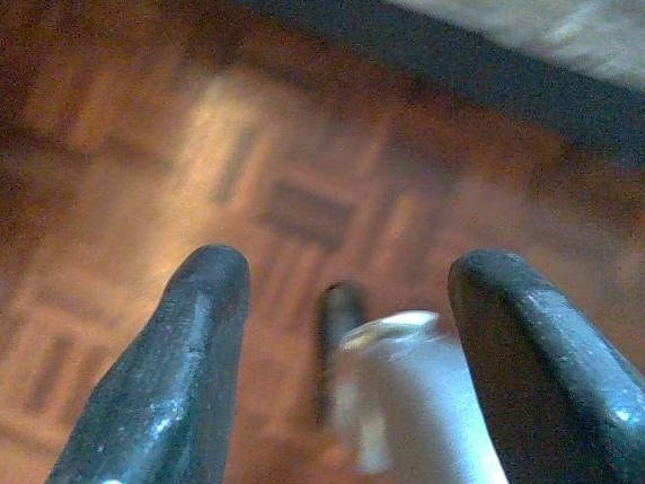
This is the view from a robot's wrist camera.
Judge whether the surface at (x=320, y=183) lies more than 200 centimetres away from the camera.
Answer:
Nope.
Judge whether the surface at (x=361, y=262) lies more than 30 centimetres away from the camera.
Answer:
Yep.
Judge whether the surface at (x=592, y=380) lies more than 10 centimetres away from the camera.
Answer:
Nope.
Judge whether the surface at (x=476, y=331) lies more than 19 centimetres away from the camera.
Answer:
Nope.
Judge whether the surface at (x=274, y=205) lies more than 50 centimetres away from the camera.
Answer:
Yep.
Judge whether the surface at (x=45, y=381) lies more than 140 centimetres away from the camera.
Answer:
Nope.
